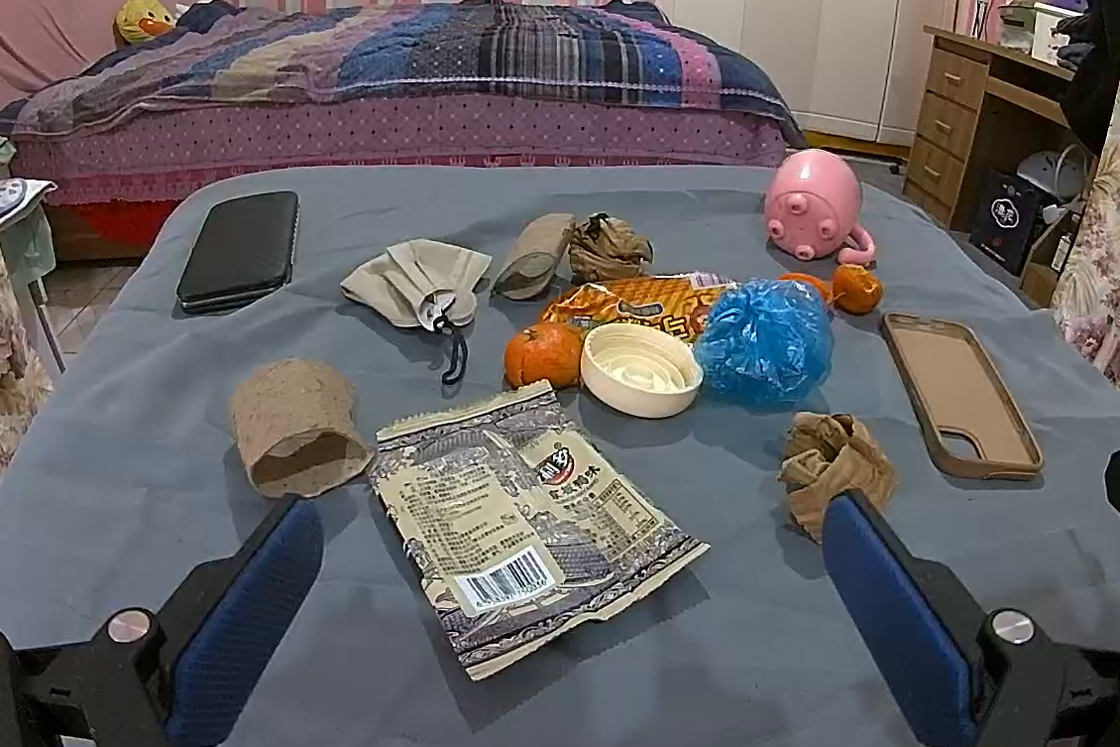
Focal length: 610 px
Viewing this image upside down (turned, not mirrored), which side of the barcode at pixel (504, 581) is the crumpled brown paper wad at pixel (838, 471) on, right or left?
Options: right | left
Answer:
left
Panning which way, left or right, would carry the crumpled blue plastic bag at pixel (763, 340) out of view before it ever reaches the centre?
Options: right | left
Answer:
left
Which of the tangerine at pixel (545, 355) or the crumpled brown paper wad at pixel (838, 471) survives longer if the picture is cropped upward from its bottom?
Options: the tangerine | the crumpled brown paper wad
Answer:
the tangerine
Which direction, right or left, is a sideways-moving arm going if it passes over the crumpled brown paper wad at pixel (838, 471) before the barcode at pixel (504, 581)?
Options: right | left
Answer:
left
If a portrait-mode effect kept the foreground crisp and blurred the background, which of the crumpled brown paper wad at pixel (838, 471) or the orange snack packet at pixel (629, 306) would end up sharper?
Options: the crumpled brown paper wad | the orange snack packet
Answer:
the crumpled brown paper wad
